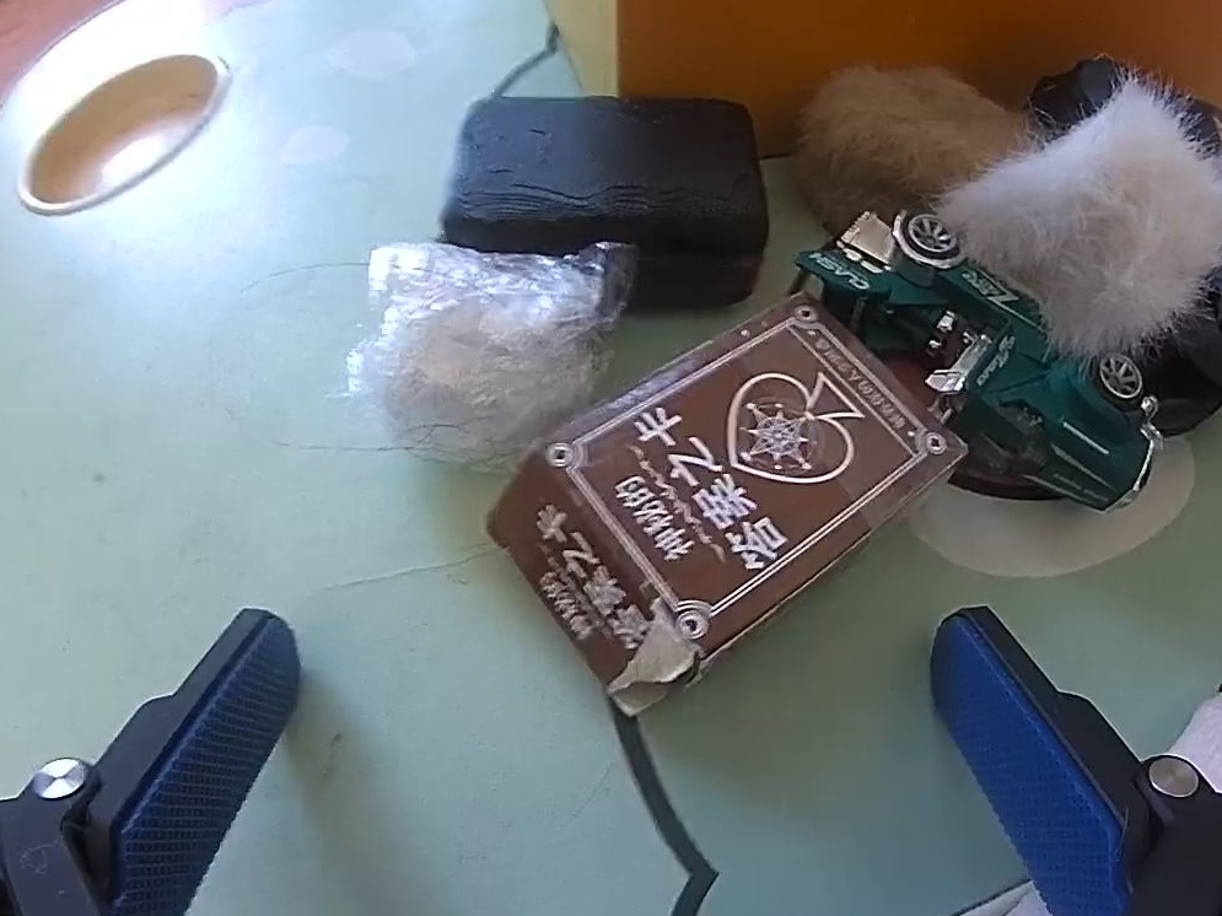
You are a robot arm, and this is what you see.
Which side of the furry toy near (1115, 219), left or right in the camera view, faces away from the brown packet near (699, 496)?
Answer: right
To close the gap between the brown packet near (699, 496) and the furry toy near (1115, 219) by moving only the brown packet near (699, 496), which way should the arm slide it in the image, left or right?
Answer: right
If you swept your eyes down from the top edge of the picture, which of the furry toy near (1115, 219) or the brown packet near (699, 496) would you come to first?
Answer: the furry toy
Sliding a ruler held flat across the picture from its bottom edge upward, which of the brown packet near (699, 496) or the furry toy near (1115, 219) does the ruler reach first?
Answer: the brown packet
